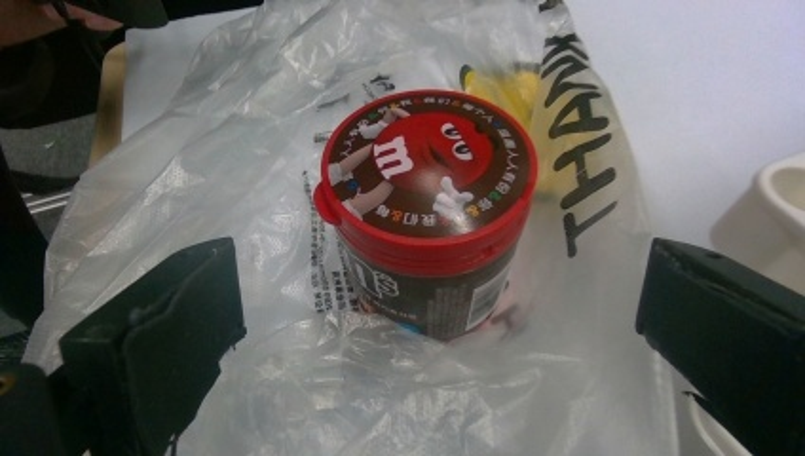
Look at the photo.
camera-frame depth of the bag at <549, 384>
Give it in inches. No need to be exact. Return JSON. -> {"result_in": 5}
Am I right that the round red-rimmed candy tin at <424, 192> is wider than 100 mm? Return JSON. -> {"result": false}
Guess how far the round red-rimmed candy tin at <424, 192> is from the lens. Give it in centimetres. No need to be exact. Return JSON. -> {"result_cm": 11}
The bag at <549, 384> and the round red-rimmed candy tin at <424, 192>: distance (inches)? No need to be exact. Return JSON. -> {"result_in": 3}
